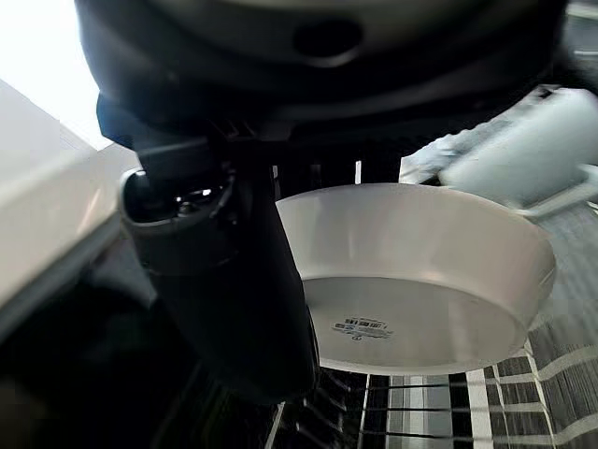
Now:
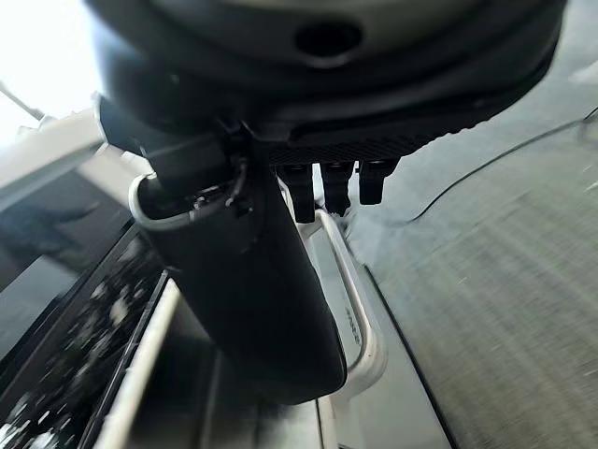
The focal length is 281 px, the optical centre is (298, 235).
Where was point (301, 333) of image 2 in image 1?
on the gripper
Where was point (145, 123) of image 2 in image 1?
on the gripper
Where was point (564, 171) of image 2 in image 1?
out of view
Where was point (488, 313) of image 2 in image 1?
out of view
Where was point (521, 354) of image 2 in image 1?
out of view
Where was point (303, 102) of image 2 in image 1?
on the gripper
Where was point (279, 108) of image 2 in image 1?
on the gripper
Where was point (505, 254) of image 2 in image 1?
out of view
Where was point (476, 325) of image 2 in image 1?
out of view
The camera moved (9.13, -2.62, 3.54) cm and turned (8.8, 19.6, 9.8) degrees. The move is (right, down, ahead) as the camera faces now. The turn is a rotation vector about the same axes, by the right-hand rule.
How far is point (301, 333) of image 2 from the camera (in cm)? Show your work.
In image 1: it moves with the camera, so can't triangulate
Depth by eye ≈ 8.4 cm
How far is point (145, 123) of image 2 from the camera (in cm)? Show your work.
In image 1: it moves with the camera, so can't triangulate
Depth by eye ≈ 5.5 cm
